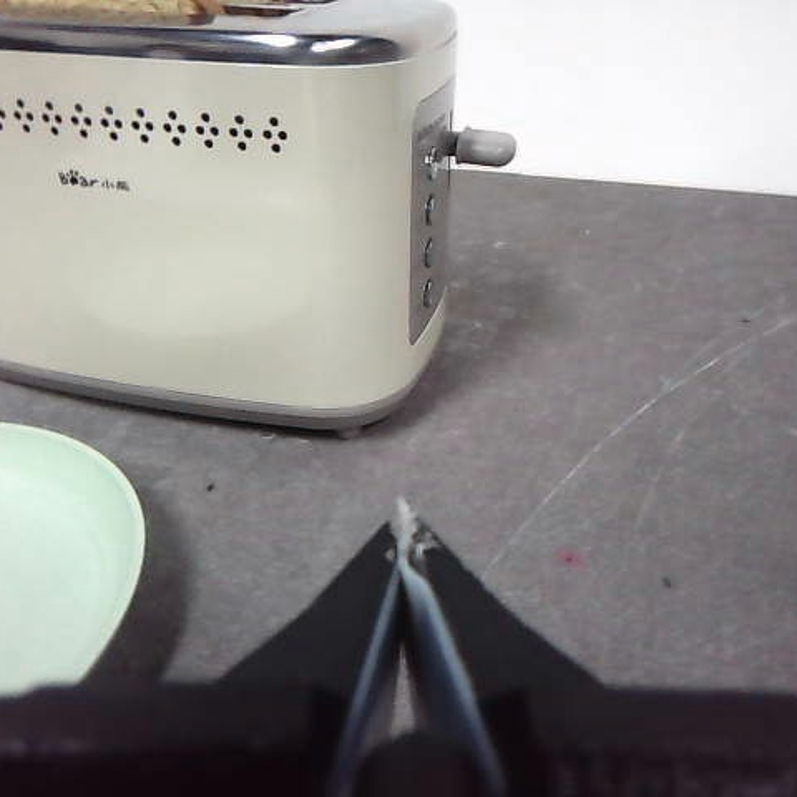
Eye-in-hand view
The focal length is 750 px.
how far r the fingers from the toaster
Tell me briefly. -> Distance from the fingertips to the toaster: 216 millimetres.
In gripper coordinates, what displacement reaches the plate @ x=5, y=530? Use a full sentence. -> In the gripper's frame, the offset from the fingertips to the plate @ x=5, y=530 is 157 millimetres to the left, 85 millimetres down and 143 millimetres forward.
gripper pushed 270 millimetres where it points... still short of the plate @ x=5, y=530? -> no
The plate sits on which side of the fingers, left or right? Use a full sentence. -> To grasp the plate, the jaws have to slide left.
